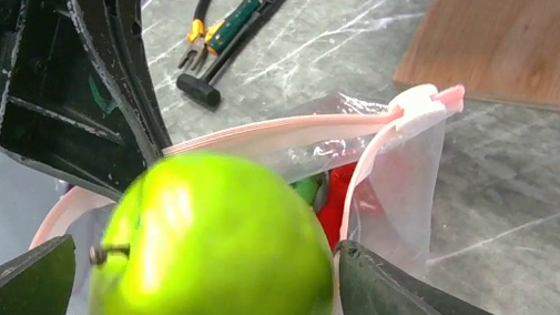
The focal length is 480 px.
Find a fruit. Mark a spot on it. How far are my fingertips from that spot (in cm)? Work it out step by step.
Where the fingertips would meet: pixel (204, 248), depth ≈ 14.9 cm
Fruit: pixel (212, 284), depth ≈ 12.1 cm
Forward = object depth - fingertip depth = 12.1 - 14.9 = -2.8 cm
Right of the fingertips ≈ 0.3 cm
Down from the fingertips ≈ 0.6 cm
Straight-line distance = √(forward² + right² + down²) = √((-2.8)² + 0.3² + 0.6²) = 2.9 cm
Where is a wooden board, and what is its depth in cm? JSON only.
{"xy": [551, 29], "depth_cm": 38.3}
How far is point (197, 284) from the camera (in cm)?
12.1
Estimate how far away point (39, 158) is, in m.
0.199
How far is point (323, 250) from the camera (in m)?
0.141
